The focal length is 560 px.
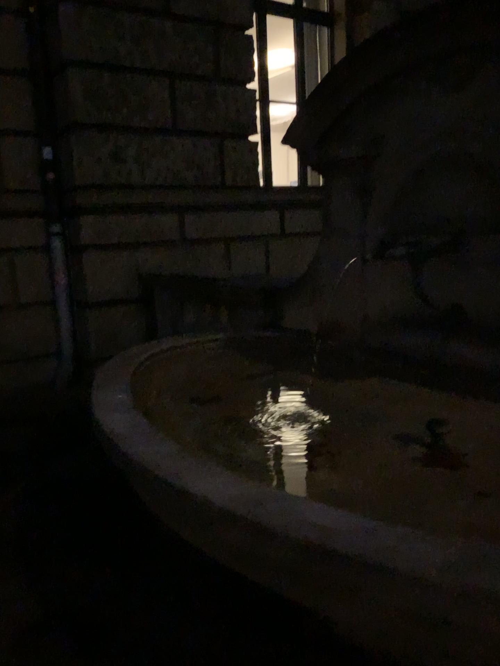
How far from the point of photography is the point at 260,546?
131 centimetres

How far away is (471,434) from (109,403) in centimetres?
162

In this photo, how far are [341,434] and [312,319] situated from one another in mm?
655

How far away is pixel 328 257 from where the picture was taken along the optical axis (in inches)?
118

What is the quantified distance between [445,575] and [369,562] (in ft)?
0.47

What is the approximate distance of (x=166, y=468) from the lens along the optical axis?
1.53m

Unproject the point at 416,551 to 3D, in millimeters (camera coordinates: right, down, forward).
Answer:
(330, 445, 1096)

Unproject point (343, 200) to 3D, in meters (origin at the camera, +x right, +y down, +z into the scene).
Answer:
(0.48, -0.64, 2.82)

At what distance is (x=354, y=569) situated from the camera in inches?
45.6

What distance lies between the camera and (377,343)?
2.79m

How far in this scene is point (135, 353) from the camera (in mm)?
2920

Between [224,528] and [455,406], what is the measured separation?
1533 millimetres

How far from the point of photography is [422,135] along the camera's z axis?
7.99ft

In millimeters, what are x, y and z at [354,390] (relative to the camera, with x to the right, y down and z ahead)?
(557, 342, 2945)

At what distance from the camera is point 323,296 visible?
3082mm

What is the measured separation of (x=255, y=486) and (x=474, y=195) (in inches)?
64.7

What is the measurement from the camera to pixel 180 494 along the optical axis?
1531 millimetres
